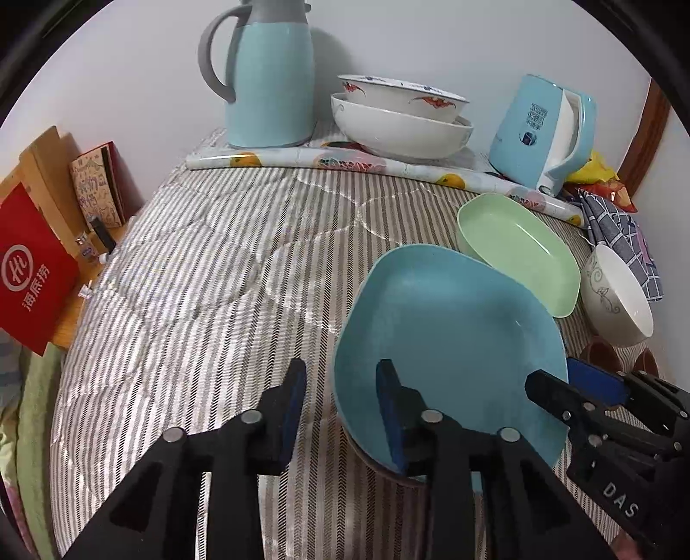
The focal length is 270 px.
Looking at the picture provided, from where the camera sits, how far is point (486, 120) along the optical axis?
359 millimetres

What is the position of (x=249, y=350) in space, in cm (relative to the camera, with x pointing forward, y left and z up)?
(16.0, 5.9, -3.3)

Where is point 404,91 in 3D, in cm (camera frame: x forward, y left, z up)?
(21.2, -6.7, 22.2)

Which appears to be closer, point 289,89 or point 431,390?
point 431,390

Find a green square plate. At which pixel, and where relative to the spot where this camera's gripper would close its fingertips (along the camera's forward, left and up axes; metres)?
(517, 249), offset (0.114, -0.197, 0.090)

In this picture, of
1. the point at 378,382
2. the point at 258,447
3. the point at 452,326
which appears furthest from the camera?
the point at 452,326

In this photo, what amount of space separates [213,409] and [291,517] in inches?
3.10

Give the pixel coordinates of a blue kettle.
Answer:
(548, 134)

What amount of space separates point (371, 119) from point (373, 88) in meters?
0.042

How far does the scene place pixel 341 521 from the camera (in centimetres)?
10.6

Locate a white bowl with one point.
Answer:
(617, 297)

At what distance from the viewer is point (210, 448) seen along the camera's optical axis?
6.6 centimetres

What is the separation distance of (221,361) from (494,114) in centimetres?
56.8

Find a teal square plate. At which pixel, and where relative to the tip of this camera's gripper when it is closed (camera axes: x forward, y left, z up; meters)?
(448, 340), offset (0.025, -0.068, 0.009)

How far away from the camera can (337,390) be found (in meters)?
0.115

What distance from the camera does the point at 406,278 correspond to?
166 mm

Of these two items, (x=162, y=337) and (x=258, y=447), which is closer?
(x=258, y=447)

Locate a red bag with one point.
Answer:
[29,276]

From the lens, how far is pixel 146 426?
0.395ft

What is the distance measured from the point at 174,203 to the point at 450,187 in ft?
1.080

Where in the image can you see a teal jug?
(268, 73)

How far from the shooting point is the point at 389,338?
5.90 inches

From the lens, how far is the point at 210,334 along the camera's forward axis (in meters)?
0.163
